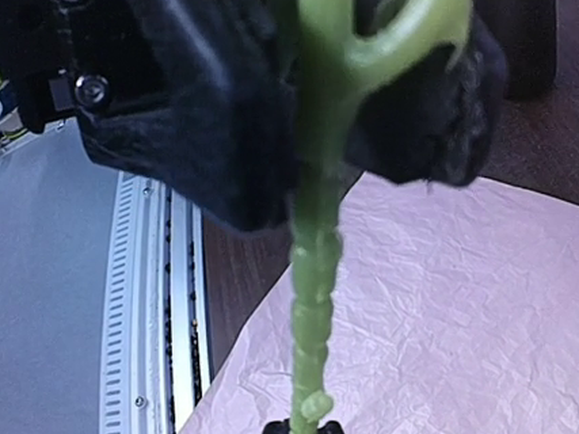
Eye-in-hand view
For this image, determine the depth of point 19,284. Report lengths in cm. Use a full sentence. The estimated depth of point 19,284 from the camera is 55.7 cm.
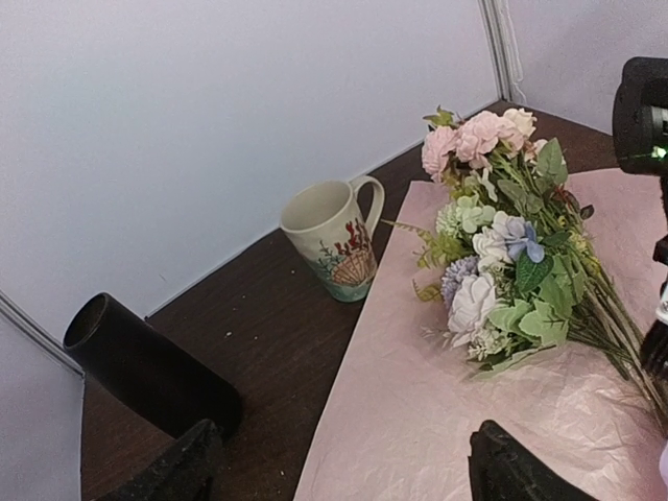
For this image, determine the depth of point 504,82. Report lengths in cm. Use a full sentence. The estimated depth of point 504,82 from the camera is 71.2 cm.
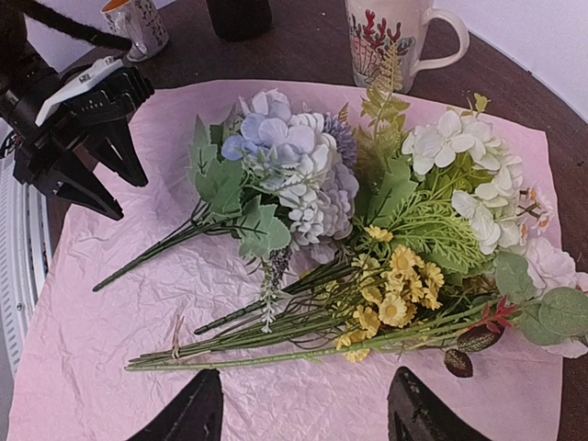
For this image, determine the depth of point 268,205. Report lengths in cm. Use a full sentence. The estimated depth of point 268,205 from the camera is 20.7 cm.
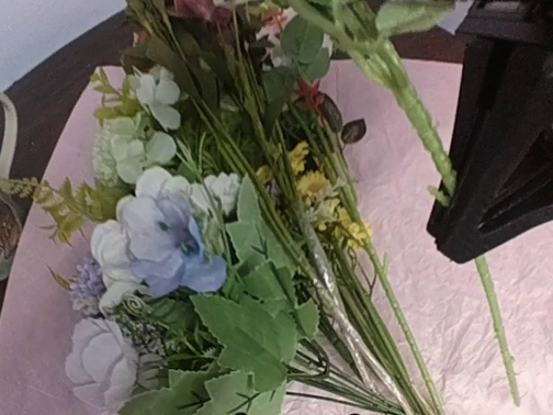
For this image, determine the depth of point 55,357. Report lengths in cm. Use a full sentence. The estimated depth of point 55,357 from the camera is 22.2 cm.
